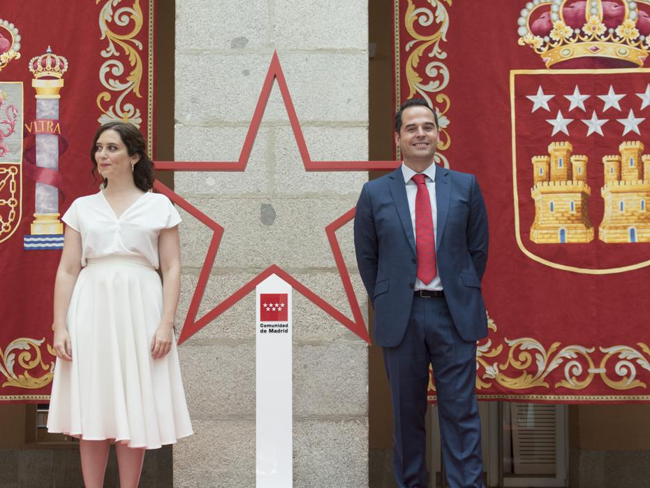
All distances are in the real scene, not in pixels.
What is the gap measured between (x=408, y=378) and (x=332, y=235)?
41.4 inches

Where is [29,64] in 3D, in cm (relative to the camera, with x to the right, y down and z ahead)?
(-155, -94, 443)

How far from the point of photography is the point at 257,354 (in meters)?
4.14

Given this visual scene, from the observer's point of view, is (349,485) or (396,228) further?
(349,485)

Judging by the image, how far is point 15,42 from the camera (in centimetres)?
445

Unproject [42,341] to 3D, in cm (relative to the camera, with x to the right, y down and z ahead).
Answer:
(-145, 50, 436)

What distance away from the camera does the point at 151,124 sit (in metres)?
4.47

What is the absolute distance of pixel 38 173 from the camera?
173 inches

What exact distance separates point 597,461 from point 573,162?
2551 mm

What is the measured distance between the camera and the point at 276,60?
170 inches

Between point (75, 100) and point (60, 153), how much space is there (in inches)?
11.4

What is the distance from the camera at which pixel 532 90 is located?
177 inches

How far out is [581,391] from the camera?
441cm

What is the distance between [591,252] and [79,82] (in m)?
2.79

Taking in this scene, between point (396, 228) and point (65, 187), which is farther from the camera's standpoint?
point (65, 187)

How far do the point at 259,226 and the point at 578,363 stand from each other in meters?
1.77

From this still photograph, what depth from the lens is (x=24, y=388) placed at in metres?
4.36

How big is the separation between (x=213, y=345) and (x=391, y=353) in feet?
3.59

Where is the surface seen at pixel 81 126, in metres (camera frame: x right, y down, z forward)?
(-1.27, -0.62, 4.42)

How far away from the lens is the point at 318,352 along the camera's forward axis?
13.8 ft
